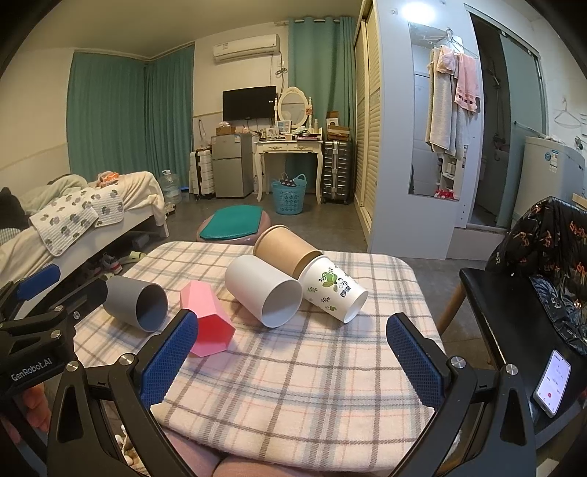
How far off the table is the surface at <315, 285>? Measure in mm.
50
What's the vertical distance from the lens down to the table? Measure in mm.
230
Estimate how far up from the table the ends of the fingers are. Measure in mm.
138
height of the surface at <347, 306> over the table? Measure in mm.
41
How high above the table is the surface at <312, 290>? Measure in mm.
43
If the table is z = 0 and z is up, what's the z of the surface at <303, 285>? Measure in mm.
44
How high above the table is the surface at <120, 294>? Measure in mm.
61
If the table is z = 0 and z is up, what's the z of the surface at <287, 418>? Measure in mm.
0
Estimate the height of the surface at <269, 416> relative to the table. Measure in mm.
0
